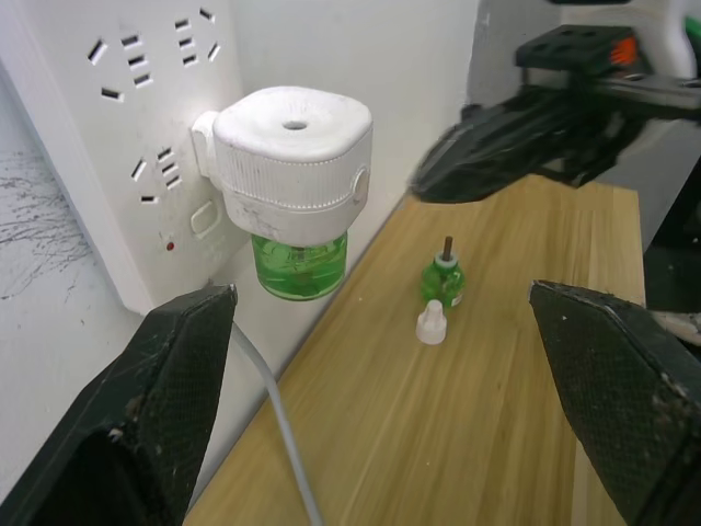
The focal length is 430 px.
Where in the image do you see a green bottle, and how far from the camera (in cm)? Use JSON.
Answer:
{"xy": [297, 263], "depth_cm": 18.9}

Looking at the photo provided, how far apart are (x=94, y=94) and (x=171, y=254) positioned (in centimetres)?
6.9

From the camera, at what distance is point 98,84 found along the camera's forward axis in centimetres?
13.7

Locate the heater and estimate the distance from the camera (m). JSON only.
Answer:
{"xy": [292, 148], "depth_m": 0.151}

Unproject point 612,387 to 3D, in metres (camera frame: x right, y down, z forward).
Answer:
(0.044, 0.021, 0.073)

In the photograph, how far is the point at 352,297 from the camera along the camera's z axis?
0.448 metres

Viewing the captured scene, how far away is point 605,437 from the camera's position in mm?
75

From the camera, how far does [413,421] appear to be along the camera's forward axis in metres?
0.340

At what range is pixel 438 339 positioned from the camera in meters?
0.393

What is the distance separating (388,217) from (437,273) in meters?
0.171

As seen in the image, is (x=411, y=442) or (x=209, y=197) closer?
(x=209, y=197)

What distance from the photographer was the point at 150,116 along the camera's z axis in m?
0.160

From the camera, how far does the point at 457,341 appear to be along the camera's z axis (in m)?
0.396

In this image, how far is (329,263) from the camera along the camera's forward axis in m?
0.198

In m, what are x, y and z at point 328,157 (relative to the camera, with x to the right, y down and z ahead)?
(-0.008, -0.036, 0.152)

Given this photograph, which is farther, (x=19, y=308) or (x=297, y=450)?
(x=297, y=450)

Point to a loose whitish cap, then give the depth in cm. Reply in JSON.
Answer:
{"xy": [432, 324], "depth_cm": 38.8}

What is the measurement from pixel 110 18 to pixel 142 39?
0.047 feet

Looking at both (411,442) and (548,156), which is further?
(411,442)

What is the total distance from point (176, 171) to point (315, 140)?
0.065 meters
